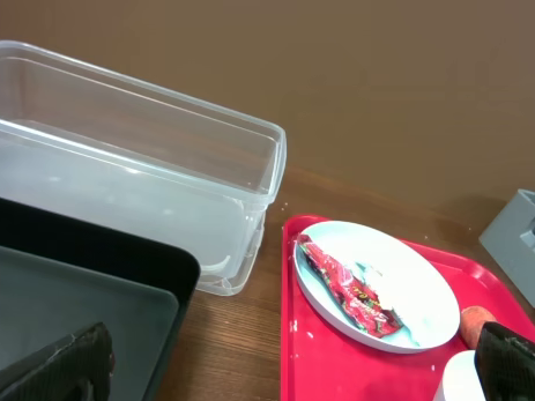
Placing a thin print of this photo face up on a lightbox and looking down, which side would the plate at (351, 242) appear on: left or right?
right
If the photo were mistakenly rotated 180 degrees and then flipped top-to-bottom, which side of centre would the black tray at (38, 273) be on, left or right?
right
